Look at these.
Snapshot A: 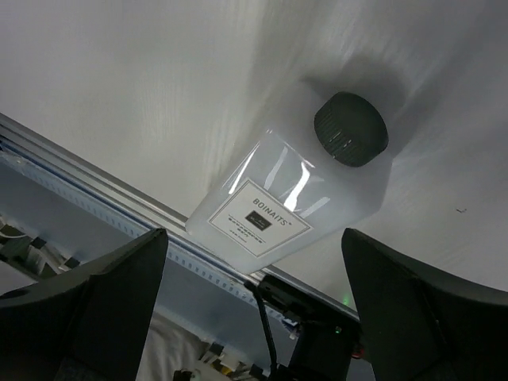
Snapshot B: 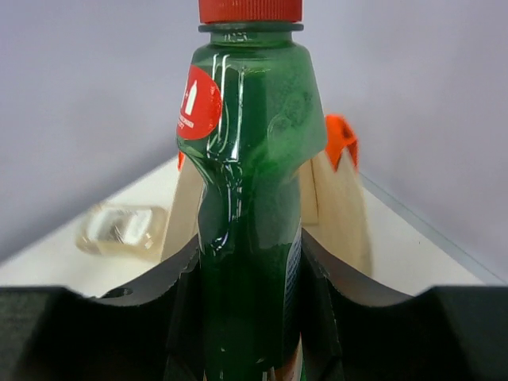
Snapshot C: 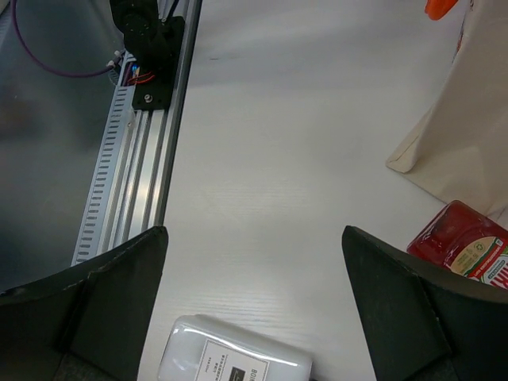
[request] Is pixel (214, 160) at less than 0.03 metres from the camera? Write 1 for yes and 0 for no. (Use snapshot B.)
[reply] 0
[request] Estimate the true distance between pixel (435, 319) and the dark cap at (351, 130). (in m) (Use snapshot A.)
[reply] around 0.085 metres
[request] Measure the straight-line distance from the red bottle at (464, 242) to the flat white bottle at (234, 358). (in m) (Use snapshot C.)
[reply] around 0.273 metres
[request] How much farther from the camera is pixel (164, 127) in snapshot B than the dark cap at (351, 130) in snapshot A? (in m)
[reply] 0.492 metres
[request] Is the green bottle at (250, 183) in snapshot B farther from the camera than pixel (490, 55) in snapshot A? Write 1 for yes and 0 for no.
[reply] 0
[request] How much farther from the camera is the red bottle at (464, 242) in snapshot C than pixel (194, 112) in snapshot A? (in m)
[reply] 0.102 metres
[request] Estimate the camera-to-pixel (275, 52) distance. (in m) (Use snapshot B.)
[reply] around 0.077 metres
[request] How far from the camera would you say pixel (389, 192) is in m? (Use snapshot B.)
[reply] around 0.499 metres
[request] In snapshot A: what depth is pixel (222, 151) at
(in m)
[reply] around 0.236 metres
